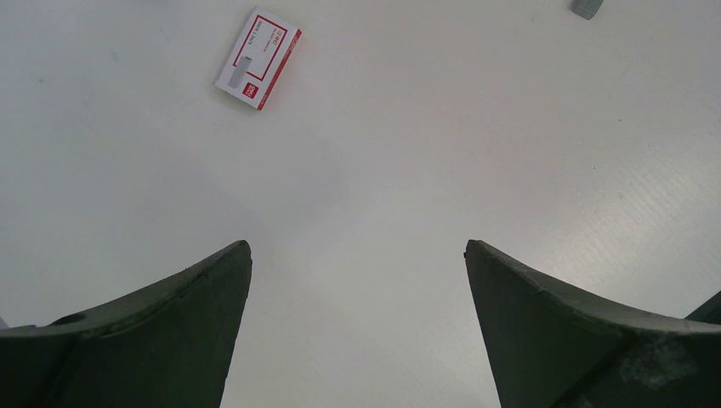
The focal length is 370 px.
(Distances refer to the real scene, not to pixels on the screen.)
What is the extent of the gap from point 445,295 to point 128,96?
0.996ft

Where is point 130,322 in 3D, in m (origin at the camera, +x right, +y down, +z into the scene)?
(-0.046, 0.023, 0.072)

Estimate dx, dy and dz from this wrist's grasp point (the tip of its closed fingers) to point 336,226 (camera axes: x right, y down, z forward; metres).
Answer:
(-0.019, -0.002, 0.136)

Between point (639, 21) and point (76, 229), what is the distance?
469 mm

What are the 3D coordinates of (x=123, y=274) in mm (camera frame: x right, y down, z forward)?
(-203, 57, 308)

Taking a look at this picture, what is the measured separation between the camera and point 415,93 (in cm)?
27.5

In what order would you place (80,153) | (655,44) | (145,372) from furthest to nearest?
(80,153)
(655,44)
(145,372)

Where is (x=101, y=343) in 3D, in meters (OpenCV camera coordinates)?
(-0.046, 0.024, 0.064)

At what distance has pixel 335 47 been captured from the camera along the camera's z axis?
28.1 centimetres

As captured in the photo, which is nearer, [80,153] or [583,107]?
[583,107]

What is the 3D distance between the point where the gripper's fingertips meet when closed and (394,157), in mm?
143

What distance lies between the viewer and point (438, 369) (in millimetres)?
281

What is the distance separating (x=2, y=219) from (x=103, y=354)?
14.70 inches

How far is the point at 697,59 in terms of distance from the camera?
0.25m

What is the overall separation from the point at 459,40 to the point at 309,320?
24.3cm

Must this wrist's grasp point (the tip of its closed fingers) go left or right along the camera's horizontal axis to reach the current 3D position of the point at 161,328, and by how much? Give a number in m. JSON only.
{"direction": "left", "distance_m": 0.043}

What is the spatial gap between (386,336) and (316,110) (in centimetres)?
18.3

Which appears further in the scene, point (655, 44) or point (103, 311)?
point (655, 44)

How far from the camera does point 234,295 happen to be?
0.13 m

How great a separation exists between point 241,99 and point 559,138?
23.8 centimetres

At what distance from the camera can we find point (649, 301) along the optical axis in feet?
0.86

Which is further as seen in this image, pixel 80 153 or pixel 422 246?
pixel 80 153

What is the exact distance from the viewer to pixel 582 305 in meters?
0.08

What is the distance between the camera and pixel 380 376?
28.6cm

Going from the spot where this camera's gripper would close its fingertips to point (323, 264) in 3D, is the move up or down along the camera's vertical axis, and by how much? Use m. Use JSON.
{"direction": "down", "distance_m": 0.028}

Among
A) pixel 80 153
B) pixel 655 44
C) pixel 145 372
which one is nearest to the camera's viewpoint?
pixel 145 372

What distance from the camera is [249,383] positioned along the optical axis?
0.980 ft
